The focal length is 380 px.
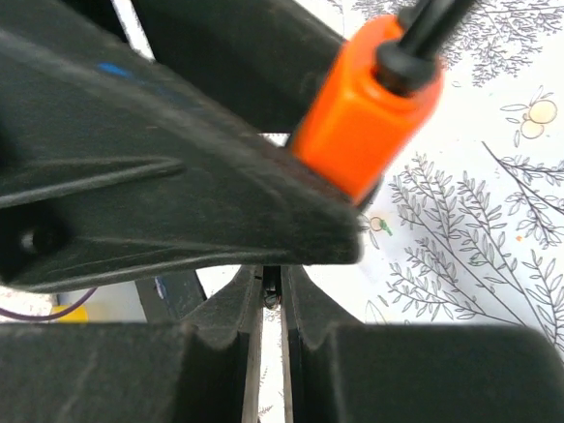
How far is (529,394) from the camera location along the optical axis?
31 millimetres

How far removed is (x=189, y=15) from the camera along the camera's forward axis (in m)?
0.107

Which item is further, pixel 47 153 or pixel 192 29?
pixel 192 29

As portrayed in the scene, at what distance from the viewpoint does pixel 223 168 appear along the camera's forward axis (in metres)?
0.064

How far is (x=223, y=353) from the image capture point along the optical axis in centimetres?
4.3

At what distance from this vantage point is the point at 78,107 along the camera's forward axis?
0.211 ft

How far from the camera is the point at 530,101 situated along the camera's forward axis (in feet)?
0.525

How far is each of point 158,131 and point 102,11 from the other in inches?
3.03

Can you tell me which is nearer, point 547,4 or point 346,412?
point 346,412

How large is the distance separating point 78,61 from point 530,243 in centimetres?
17.3

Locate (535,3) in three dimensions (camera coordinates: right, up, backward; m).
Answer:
(0.107, 0.088, -0.159)

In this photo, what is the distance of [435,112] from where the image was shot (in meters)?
0.191

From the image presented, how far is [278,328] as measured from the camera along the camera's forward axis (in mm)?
275

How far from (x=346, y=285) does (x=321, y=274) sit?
0.021 m

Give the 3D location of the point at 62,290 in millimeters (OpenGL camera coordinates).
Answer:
(-50, -18, -85)

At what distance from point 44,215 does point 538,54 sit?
0.622ft
